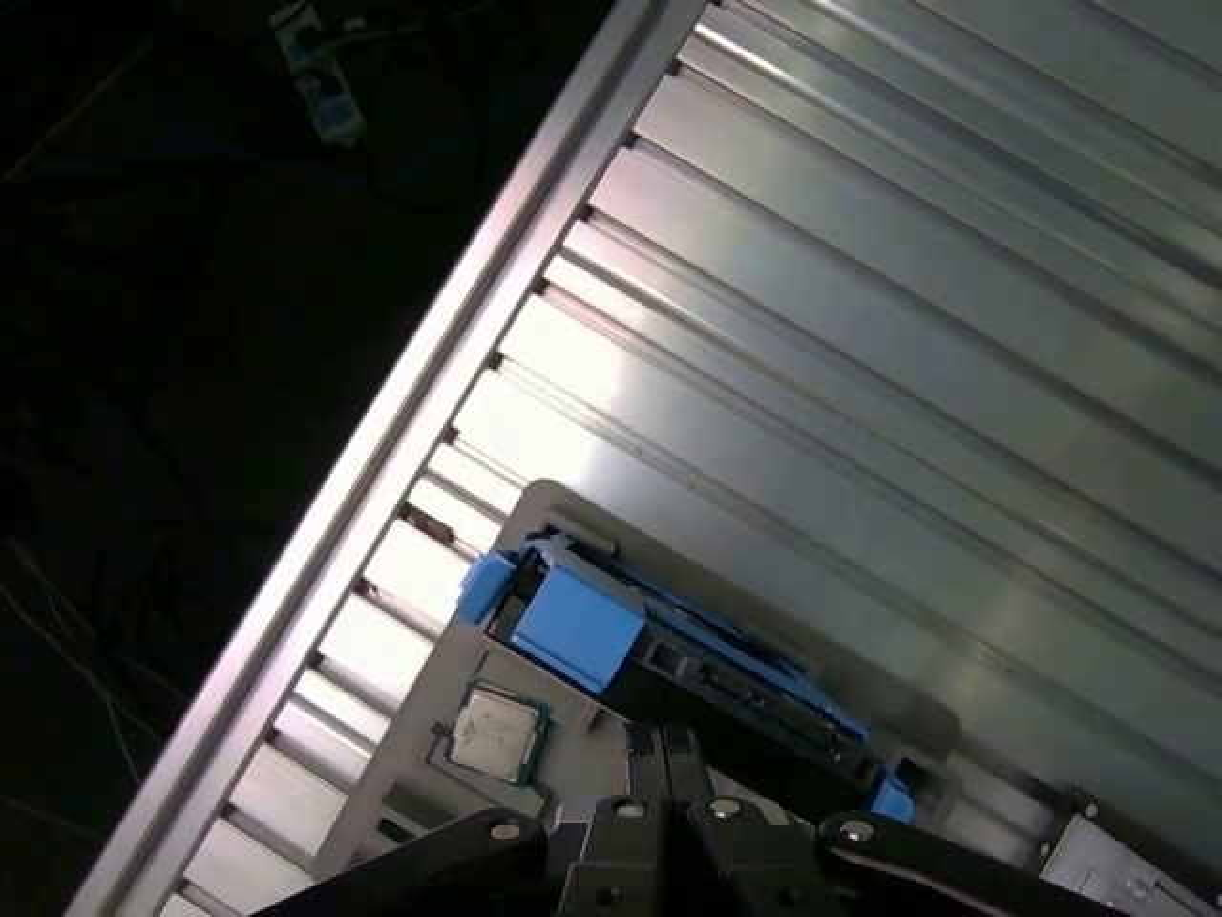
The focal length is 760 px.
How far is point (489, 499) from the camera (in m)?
0.34
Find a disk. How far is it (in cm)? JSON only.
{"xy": [659, 640], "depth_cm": 18.4}
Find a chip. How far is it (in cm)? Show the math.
Pixel: (499, 726)
Edges: (456, 721), (535, 750)
Size in the image = sqrt((535 - 456)^2 + (750 - 721)^2) = 84 px
True size: about 3.5 cm
Depth = focal length * true size / size in the image = 760 * 3.5 / 84 = 31.7 cm
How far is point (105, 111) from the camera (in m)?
1.15
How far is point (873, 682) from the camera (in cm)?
32.9
